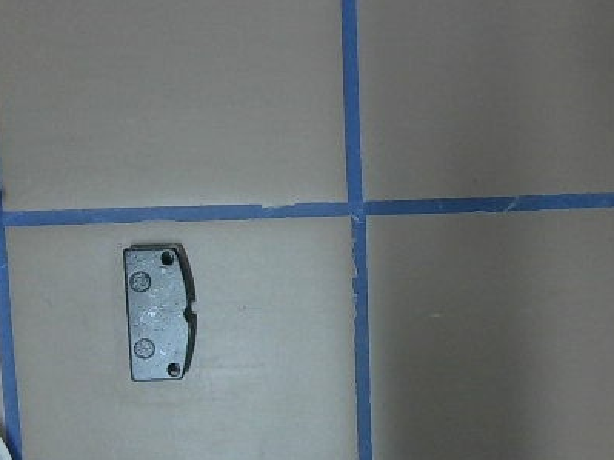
How far are the surface at (410, 385) and the surface at (86, 365) from each other? Use centimeters. Roughly is fine.
22 centimeters
What's the depth to the surface at (488, 331)? Use centimeters. Roughly is fine.
47 centimeters
How far is the surface at (86, 365) from me, looking through this camera? Use centimeters. Roughly is fine.
49 centimeters
What depth would a depth sensor at the camera report for the surface at (285, 17)? Use centimeters. Roughly is fine.
47 centimeters
